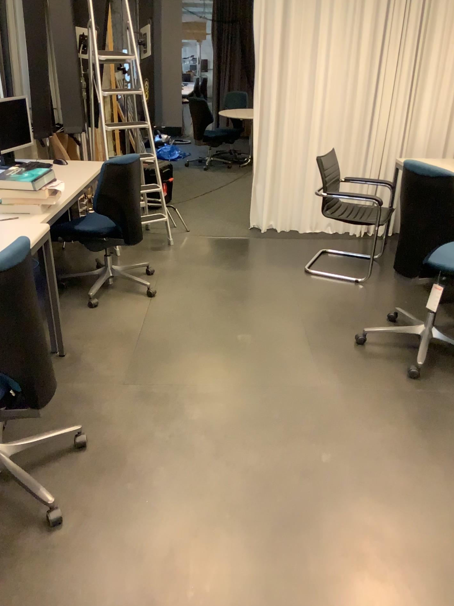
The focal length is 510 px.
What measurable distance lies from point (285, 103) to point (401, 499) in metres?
3.37

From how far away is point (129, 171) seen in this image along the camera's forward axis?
3130mm

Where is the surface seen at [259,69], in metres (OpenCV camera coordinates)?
(0.27, -1.91, 4.17)

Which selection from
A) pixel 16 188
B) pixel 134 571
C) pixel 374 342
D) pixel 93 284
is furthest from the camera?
pixel 93 284

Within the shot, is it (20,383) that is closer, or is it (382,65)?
(20,383)

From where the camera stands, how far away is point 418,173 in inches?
95.1

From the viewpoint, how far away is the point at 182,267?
391 cm

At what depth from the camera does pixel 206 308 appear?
3301 mm

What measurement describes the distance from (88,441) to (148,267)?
1.93 m

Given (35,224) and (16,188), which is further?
(16,188)

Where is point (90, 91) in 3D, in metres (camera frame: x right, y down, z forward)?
(-1.05, -1.62, 3.89)

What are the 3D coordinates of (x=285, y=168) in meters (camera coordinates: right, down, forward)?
(0.52, -1.19, 4.50)

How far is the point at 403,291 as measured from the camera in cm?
347

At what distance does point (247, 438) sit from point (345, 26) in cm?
345

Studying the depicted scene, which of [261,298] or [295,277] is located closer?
[261,298]

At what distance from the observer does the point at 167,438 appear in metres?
2.17

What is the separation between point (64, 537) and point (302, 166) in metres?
3.62

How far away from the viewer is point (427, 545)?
172 centimetres

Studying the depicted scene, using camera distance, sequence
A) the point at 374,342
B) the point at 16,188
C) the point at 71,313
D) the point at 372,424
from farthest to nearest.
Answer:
the point at 71,313 → the point at 374,342 → the point at 16,188 → the point at 372,424

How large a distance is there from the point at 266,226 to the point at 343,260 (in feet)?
3.01

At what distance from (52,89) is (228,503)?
3.23 metres

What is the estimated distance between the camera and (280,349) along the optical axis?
9.39 feet

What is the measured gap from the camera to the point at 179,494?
6.21ft
